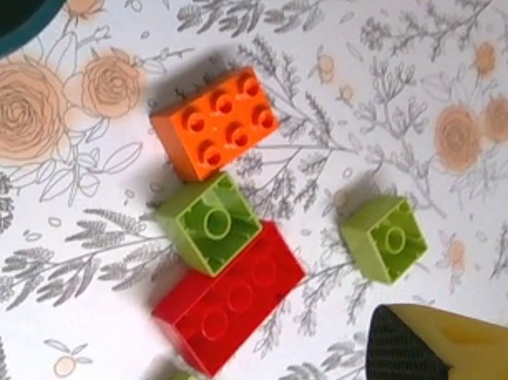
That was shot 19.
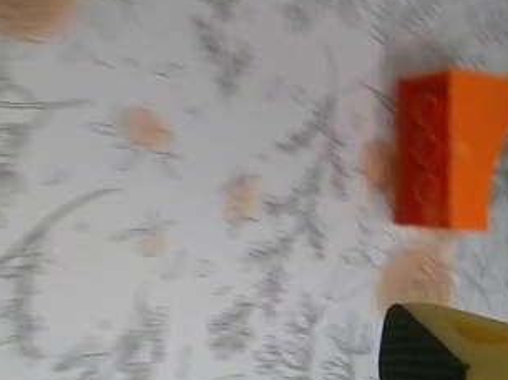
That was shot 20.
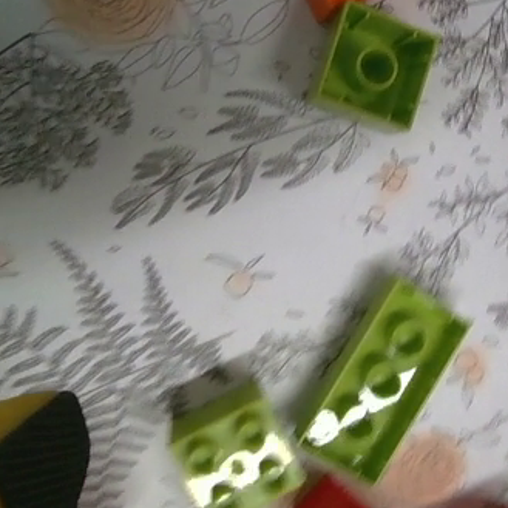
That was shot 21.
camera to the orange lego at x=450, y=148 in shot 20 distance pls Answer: 25.0 cm
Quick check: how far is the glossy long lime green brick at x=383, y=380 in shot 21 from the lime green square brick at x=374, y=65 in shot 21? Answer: 10.4 cm
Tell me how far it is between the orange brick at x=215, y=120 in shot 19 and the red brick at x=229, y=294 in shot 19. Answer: 7.4 cm
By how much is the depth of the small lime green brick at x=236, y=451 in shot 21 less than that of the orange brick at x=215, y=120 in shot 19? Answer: 9.5 cm
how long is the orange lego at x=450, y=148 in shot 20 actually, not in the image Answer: 6.3 cm
